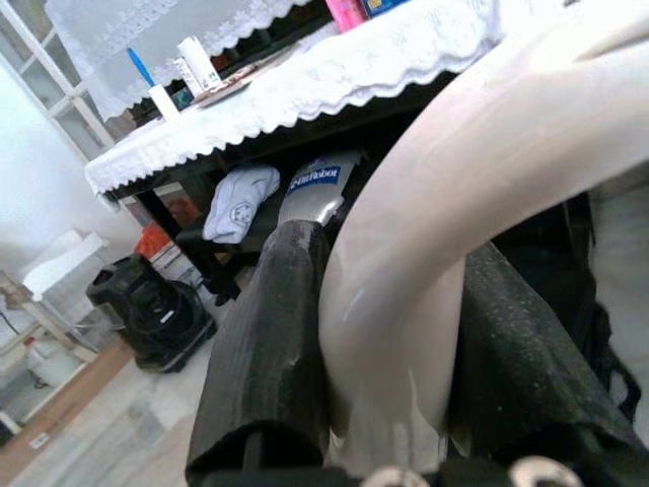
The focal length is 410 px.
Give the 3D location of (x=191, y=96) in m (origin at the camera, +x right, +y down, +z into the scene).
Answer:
(-0.409, -0.412, 1.214)

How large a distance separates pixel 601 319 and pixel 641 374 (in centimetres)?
18.1

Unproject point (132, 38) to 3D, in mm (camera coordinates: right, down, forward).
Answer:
(-598, -601, 1237)

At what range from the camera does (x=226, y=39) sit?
1.129 m

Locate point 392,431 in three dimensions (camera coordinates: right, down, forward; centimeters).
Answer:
(1.1, 3.2, 6.5)

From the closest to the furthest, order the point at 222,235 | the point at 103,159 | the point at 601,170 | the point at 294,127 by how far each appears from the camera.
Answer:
the point at 601,170
the point at 294,127
the point at 222,235
the point at 103,159

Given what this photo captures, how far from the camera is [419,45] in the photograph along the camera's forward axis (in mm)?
654

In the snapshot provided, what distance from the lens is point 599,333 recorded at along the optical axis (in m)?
0.686

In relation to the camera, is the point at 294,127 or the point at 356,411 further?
the point at 294,127

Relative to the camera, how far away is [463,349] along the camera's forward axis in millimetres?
62

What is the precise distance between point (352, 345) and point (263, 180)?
1057 mm

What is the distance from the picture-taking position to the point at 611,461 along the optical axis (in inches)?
2.01

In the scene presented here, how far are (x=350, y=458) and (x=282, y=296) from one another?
1.19 inches

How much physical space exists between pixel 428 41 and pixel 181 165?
75.3 cm

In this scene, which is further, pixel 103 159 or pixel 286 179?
pixel 103 159

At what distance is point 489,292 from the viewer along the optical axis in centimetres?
6.3

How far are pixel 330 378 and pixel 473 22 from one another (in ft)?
2.207

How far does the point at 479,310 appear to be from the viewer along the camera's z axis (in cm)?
6.1

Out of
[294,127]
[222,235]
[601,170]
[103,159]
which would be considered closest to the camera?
[601,170]

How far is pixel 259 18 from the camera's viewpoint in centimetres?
106.0

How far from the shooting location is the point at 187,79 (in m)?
1.092

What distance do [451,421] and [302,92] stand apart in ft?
2.635
